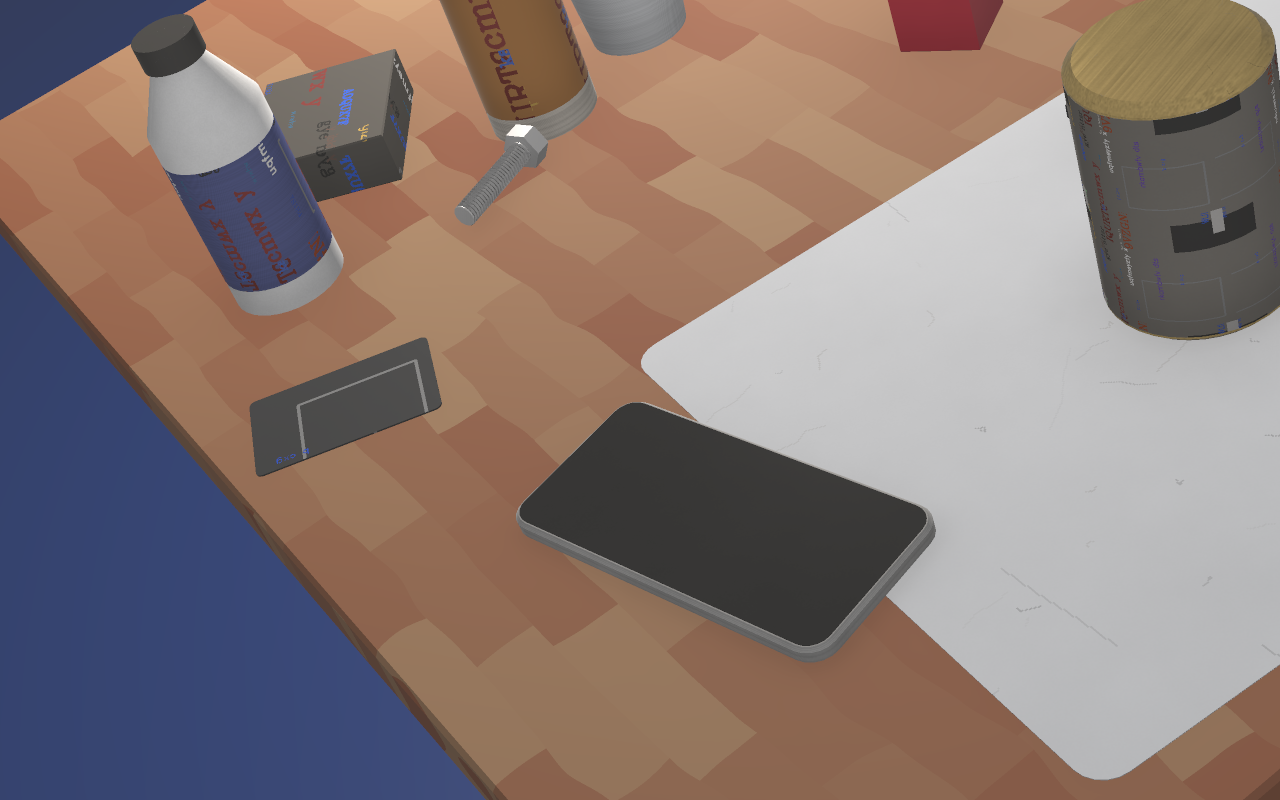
Query: Depth to the card at (343, 406), please.
Options: 88.5cm | 60.9cm
Result: 88.5cm
Query: Need to know the nearer one: point (552, 221) or the can at (1180, 163).
Options: point (552, 221) | the can at (1180, 163)
Result: the can at (1180, 163)
Query: Estimate the distance between the camera and the bottle at (234, 172).
Options: 90.7cm | 159.8cm | 51.5cm | 29.2cm
Result: 90.7cm
Query: i need the depth for point (1076, 28)
Options: 197.6cm | 93.6cm
Result: 93.6cm
Query: Find the depth of the bolt at (514, 158).
Options: 97.3cm | 153.0cm | 61.9cm
Result: 97.3cm
Query: What's the depth of point (115, 700) in this frame?
Options: 180.7cm | 82.6cm
Result: 180.7cm
Query: i need the depth for point (1109, 110)
Options: 291.9cm | 142.7cm | 69.8cm | 597.0cm
Result: 69.8cm
Query: I need to know which of point (670, 506) and point (351, 179) is farther from the camera.
Options: point (351, 179) | point (670, 506)
Result: point (351, 179)
